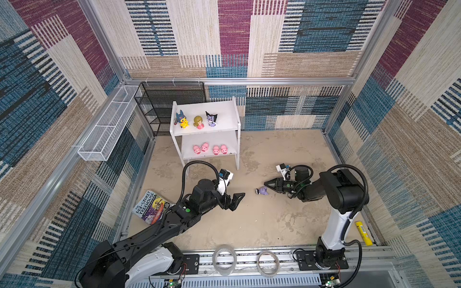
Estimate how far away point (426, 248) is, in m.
0.633
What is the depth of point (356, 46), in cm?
85.8
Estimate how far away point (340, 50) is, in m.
0.871
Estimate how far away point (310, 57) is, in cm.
89.3
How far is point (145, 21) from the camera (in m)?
0.760
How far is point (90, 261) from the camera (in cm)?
42.3
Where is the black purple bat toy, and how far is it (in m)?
(211, 118), 0.749 m
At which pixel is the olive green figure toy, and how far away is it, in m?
(198, 123), 0.762 m
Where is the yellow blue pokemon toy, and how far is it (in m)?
(181, 119), 0.751 m
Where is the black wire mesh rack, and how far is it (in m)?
(158, 99), 1.058 m
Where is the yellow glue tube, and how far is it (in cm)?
(364, 234), 79.8 cm
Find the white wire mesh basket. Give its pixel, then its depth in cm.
(100, 144), 72.1 cm
